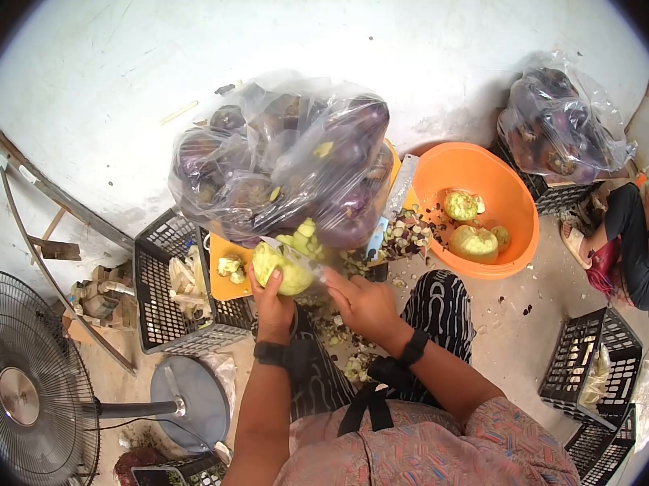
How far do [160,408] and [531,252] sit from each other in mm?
1393

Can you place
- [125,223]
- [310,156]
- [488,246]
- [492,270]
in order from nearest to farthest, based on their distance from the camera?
[310,156] < [492,270] < [488,246] < [125,223]

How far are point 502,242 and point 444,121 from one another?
1.664 ft

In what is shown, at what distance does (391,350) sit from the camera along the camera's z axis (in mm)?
318

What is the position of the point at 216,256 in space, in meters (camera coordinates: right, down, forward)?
(-0.301, 0.036, 0.648)

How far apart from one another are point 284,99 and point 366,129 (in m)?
0.23

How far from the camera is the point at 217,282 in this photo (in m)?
0.62

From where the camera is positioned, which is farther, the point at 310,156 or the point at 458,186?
the point at 458,186

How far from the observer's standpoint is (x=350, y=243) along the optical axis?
0.53 meters

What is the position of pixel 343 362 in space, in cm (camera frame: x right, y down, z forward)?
(6.4, 39.3, 75.6)

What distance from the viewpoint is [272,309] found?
1.230 feet

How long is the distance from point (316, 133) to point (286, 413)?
0.46 meters

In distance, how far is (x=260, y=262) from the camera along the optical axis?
38.2cm

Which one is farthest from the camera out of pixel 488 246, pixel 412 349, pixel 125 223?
pixel 125 223

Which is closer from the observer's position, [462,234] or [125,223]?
[462,234]

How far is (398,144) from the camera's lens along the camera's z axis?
0.89 meters

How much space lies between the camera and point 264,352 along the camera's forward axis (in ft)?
1.15

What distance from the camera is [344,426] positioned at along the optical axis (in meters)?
0.30

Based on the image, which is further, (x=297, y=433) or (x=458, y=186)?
(x=458, y=186)

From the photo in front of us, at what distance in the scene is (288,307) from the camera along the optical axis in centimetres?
41.4

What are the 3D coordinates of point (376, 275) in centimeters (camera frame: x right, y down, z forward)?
(16.0, 9.8, 75.2)

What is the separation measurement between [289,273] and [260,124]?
1.047ft

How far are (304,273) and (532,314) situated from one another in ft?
2.86
